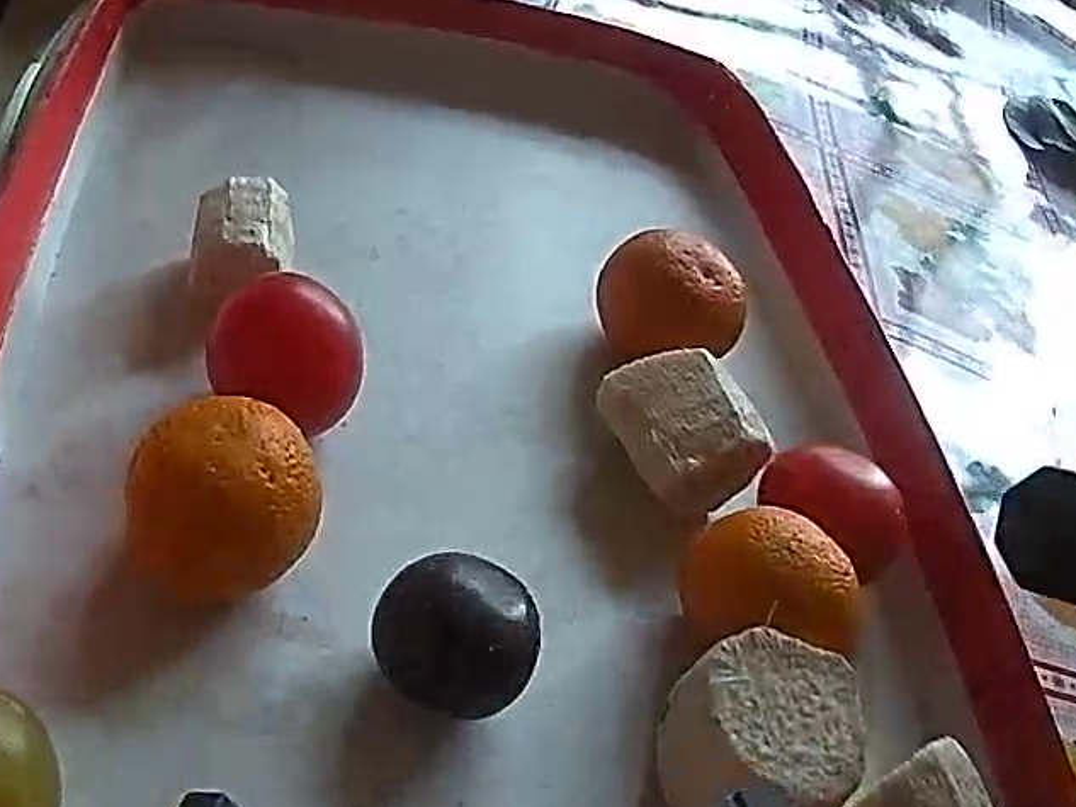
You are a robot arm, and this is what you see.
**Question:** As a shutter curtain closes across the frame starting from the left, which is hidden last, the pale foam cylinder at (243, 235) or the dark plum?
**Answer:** The dark plum.

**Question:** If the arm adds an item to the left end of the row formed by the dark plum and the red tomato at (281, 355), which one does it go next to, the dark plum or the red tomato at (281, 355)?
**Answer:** The red tomato.

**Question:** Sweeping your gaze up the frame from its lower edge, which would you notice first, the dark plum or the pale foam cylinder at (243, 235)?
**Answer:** The dark plum.

